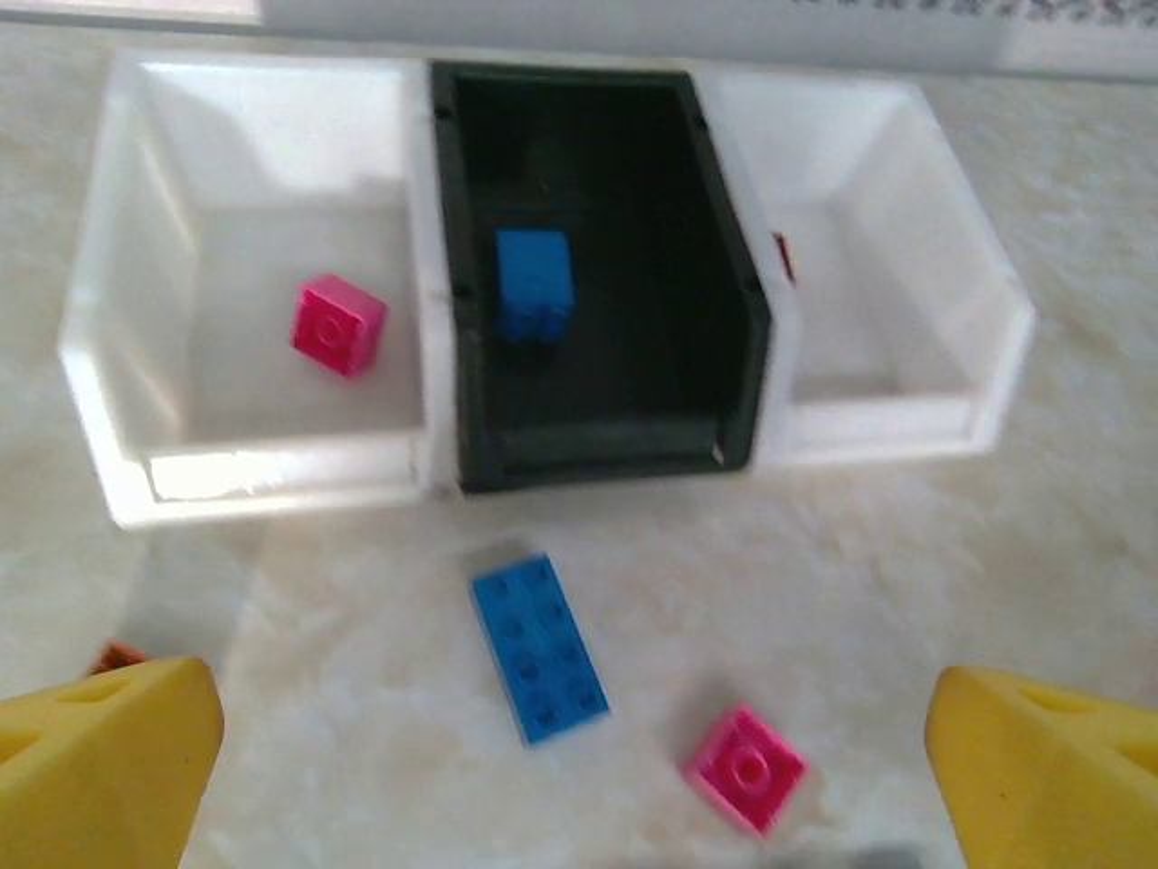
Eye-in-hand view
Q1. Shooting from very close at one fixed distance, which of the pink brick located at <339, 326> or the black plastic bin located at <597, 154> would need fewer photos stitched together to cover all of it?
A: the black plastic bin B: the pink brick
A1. B

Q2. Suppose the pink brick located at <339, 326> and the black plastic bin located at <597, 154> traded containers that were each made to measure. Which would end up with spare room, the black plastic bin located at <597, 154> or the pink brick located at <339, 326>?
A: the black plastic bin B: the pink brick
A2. B

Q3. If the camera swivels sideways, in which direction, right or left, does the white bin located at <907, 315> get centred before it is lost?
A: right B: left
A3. A

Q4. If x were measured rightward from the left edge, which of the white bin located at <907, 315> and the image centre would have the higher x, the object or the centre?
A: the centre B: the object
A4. B

